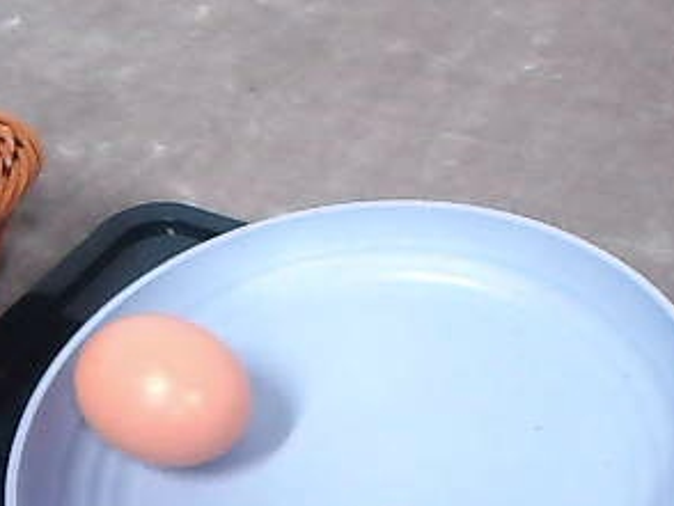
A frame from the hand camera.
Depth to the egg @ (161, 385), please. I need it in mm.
It's about 291 mm away.
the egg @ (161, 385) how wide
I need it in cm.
I'd estimate 5.0 cm.
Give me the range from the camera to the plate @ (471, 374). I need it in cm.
Maybe 32.9 cm.
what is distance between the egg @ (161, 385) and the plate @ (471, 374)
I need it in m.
~0.099 m
